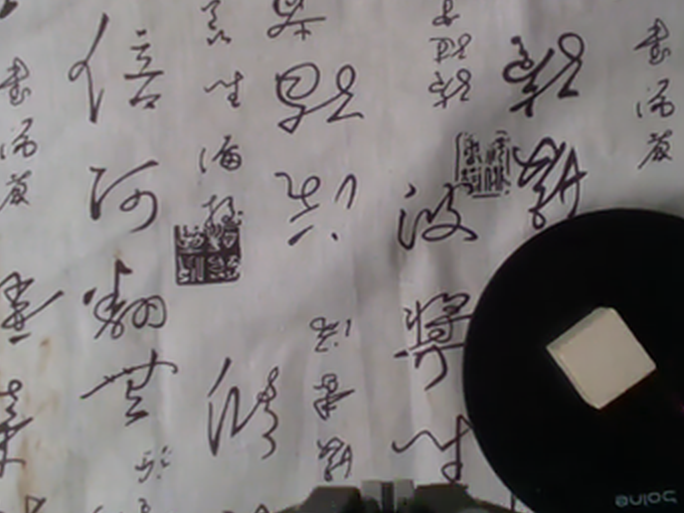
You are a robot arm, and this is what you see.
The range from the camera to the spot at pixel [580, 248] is 405 millimetres.
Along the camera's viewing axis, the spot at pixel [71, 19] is 441 millimetres out.
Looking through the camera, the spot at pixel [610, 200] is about 420 millimetres away.
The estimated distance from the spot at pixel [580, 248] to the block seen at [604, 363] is 57 millimetres.
